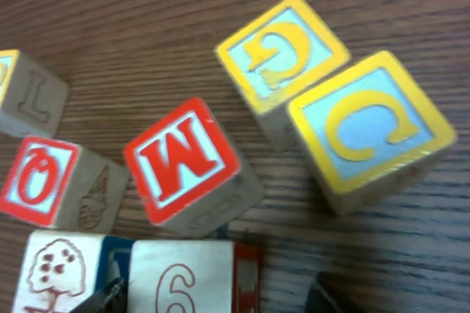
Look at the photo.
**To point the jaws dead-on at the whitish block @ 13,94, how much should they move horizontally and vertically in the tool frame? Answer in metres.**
Left: 0.088 m / up: 0.046 m

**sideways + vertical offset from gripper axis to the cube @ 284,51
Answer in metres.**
Right: 0.020 m / up: 0.066 m

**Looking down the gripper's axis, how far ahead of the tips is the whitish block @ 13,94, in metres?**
0.068 m

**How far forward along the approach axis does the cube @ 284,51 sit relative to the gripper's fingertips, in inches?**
1.1 in

